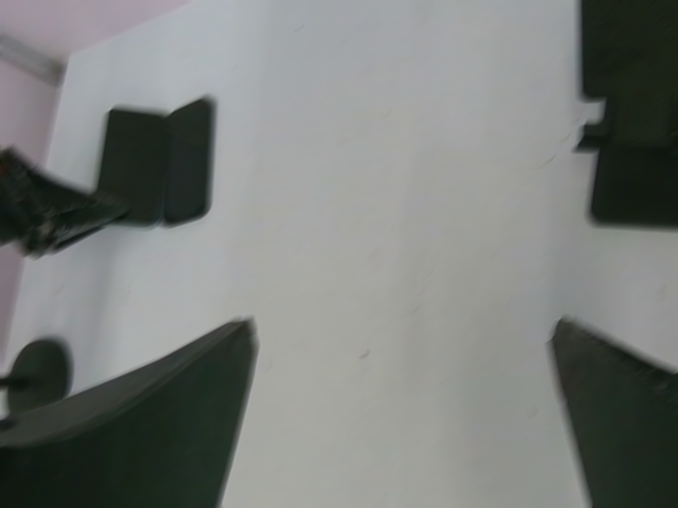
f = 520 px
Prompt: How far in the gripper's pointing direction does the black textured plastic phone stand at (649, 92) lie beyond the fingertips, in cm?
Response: 17.4 centimeters

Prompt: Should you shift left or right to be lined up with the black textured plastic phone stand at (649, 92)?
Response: right

